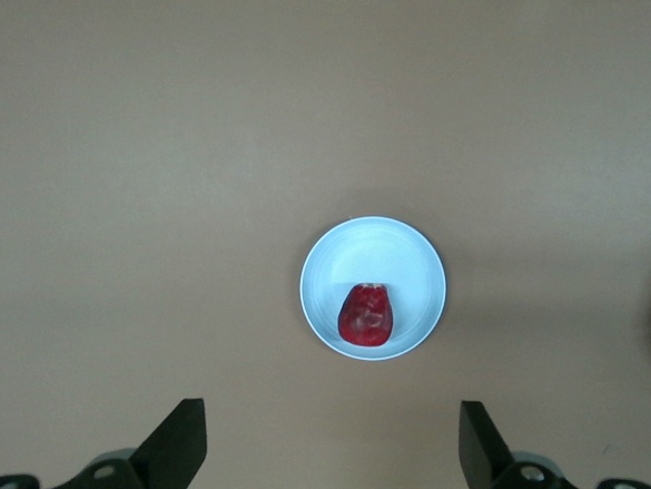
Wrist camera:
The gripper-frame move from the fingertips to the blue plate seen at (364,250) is 16 mm to the right, 42 mm up and 445 mm forward.
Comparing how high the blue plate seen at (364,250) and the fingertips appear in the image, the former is higher.
